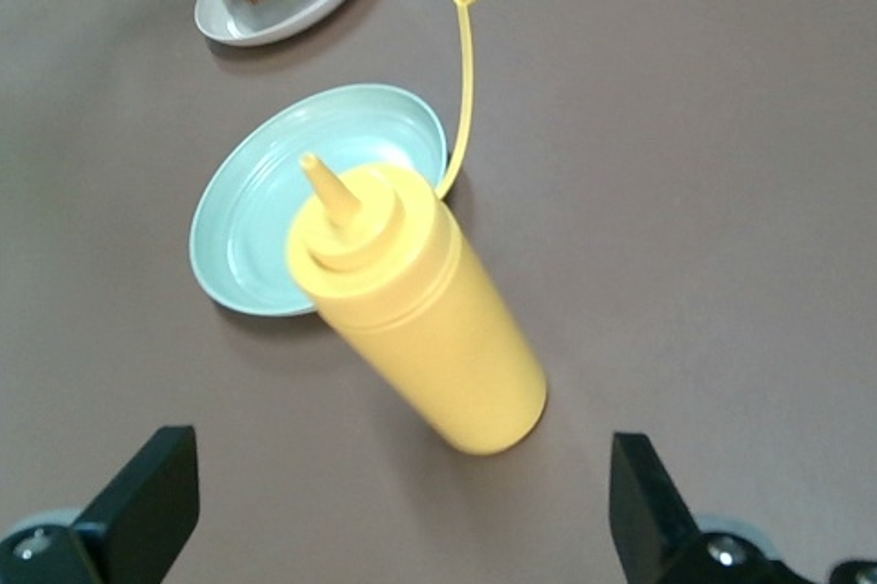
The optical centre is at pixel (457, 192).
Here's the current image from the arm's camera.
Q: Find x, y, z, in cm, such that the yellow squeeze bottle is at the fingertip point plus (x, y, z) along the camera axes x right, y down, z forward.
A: (-1.5, -3.7, 8.0)
